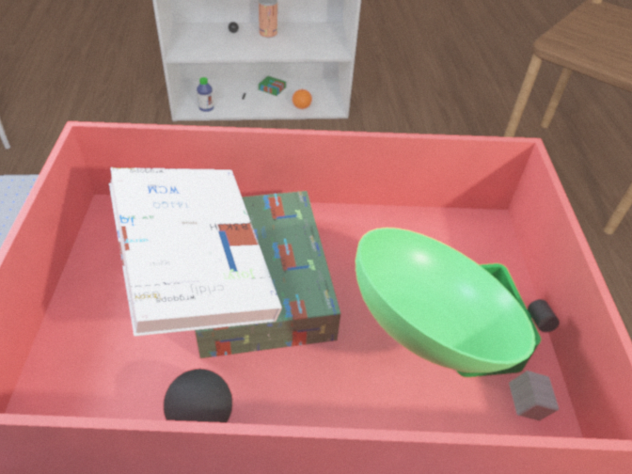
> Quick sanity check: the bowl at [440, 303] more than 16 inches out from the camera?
yes
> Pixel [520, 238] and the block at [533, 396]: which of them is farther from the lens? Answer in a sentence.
In terms of distance to the camera, between pixel [520, 238] and the block at [533, 396] the larger belongs to pixel [520, 238].
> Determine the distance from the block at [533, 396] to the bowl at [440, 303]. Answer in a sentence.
Going straight from the block at [533, 396] to the bowl at [440, 303] covers 5.0 inches.
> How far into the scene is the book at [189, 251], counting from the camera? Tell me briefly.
The depth of the book at [189, 251] is 22.8 inches.
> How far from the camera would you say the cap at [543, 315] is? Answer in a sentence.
The distance between the lens and the cap at [543, 315] is 22.9 inches.
